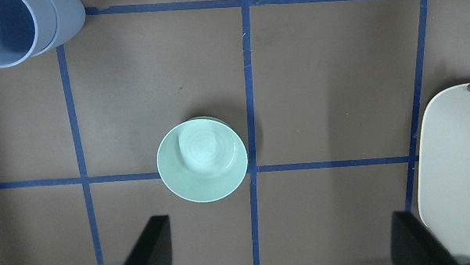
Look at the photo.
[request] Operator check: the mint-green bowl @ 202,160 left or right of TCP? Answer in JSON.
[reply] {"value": "left"}
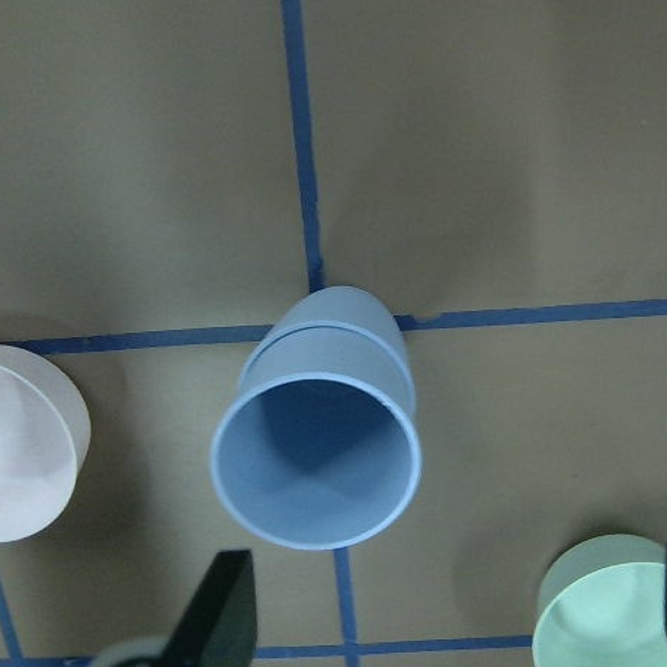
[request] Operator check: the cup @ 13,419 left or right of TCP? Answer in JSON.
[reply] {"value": "left"}
